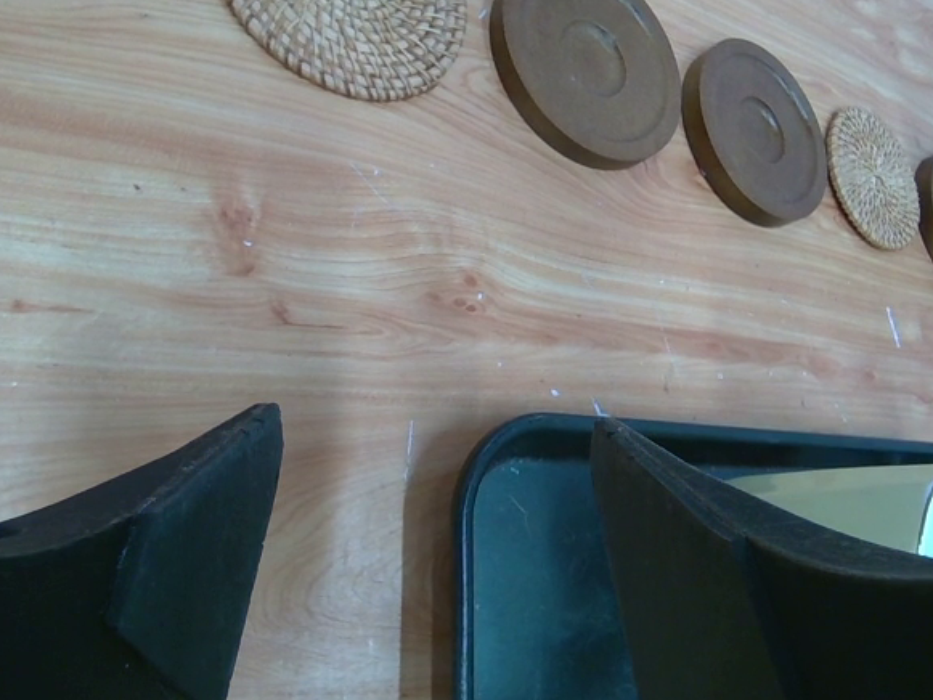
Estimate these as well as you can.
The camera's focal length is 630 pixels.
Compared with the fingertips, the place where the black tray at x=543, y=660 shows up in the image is lower.
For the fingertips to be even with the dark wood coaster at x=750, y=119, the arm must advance 0.246 m.
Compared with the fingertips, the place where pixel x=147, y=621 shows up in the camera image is lower.
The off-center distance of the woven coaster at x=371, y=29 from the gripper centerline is 0.029 m to the left.
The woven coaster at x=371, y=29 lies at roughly 0.247 m from the camera.
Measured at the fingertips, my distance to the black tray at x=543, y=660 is 0.136 m.
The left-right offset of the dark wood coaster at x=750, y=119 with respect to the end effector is 0.172 m to the right.
